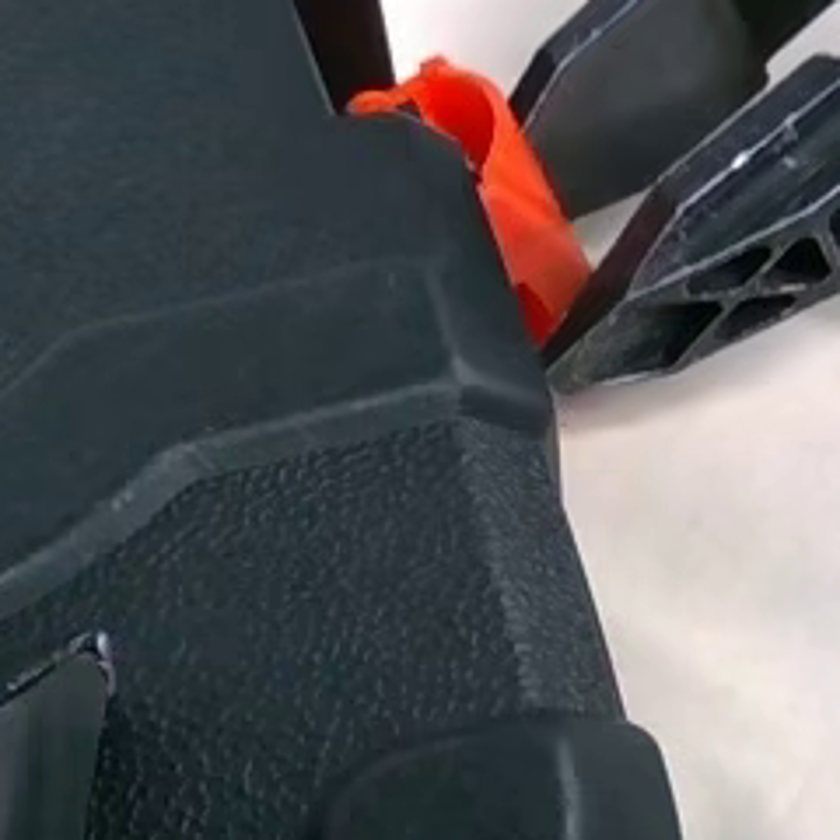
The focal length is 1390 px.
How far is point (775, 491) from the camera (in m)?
0.187
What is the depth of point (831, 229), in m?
0.163
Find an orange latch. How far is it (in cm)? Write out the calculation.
Location: (505, 155)
Edges: (410, 81), (579, 291)
Size in pixels = sqrt((579 - 410)**2 + (291 - 81)**2) = 270 px
True size ~ 3.4 cm
Distance = focal length * true size / size in pixels = 1390 * 3.4 / 270 = 17.5 cm
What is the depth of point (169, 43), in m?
0.141
